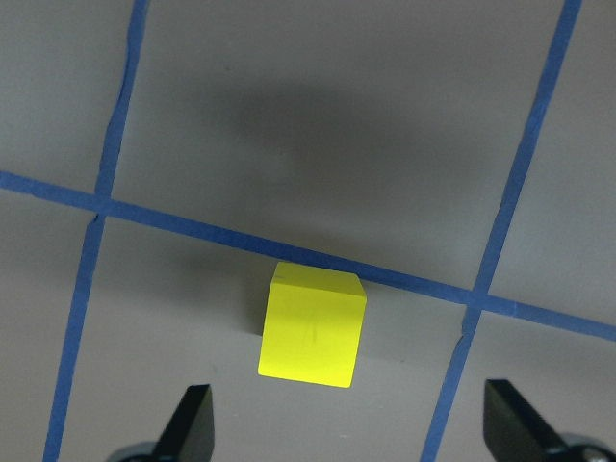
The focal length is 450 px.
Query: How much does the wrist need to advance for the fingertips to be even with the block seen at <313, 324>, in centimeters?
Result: 5
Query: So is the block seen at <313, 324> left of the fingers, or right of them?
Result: left
